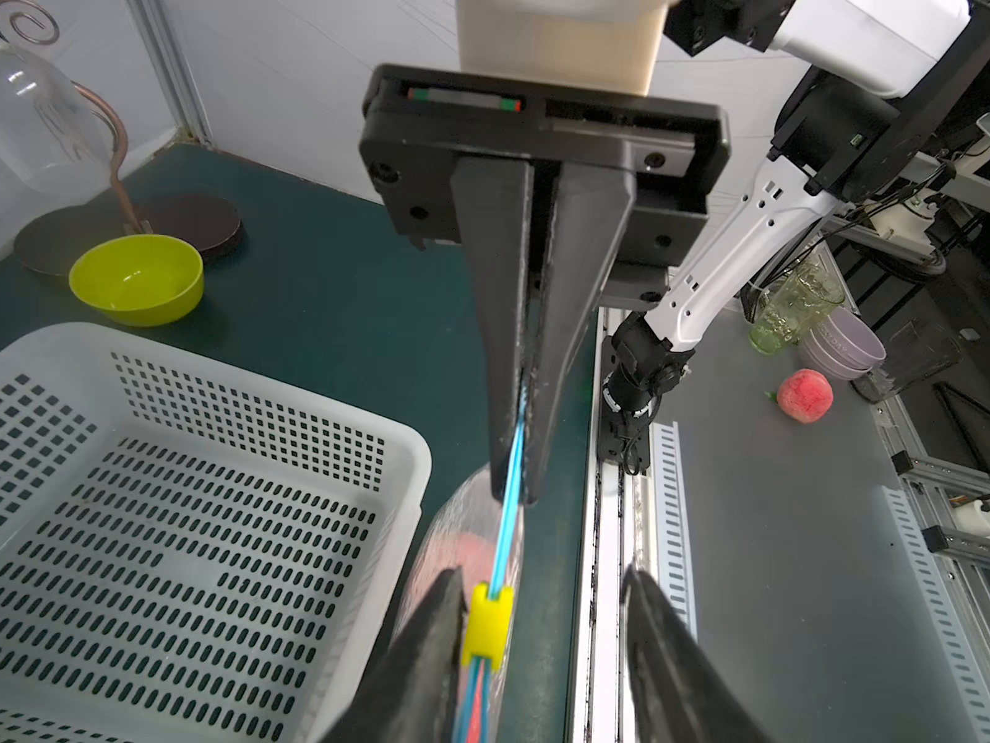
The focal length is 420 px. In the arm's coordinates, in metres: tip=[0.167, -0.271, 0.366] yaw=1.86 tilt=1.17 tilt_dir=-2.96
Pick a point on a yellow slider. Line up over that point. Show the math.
Yellow slider: at (489, 620)
Where the gripper would land: (449, 690)
Error right in the image ≈ -0.013 m (measured in the arm's xy plane; from this camera angle, the point appears right of the landing spot)
Error up in the image ≈ -0.005 m (measured in the arm's xy plane; from this camera angle, the point appears above the landing spot)
Image right, in the arm's axes = (cos(yaw), sin(yaw)) = (cos(1.86), sin(1.86)) = (-0.285, 0.958)
Image up, in the arm's axes = (-sin(yaw), cos(yaw)) = (-0.958, -0.285)
Move = error right × image right + error up × image up = -0.013 × (-0.285, 0.958) + (-0.005) × (-0.958, -0.285) = (0.008, -0.011) m
Goal = tip + move = (0.167, -0.271) + (0.008, -0.011) = (0.175, -0.282) m
Length of the move = √(0.008² + (-0.011)²) = 0.014 m
Already lined up (within 0.02 m)? 0.014 < 0.02, so yes
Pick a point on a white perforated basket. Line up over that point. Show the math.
White perforated basket: at (384, 443)
Where the gripper would land: (449, 690)
Error right in the image ≈ -0.089 m
Error up in the image ≈ 0.165 m
Image right, in the arm's axes = (cos(yaw), sin(yaw)) = (cos(1.86), sin(1.86)) = (-0.285, 0.958)
Image up, in the arm's axes = (-sin(yaw), cos(yaw)) = (-0.958, -0.285)
Move = error right × image right + error up × image up = -0.089 × (-0.285, 0.958) + 0.165 × (-0.958, -0.285) = (-0.133, -0.132) m
Goal = tip + move = (0.167, -0.271) + (-0.133, -0.132) = (0.034, -0.403) m
Length of the move = √((-0.133)² + (-0.132)²) = 0.187 m
Already lined up (within 0.02 m)? 0.187 ≥ 0.02, so no
